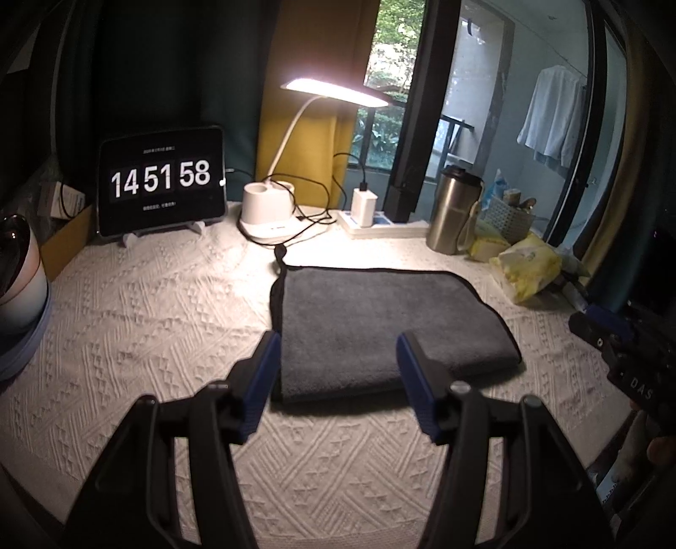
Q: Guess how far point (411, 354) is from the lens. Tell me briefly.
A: About 0.097m from the camera.
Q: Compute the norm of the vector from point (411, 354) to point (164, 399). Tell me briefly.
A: Close to 0.213m.
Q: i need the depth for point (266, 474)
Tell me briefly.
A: Estimated at 0.147m.
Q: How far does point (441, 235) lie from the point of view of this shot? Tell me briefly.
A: About 0.465m from the camera.
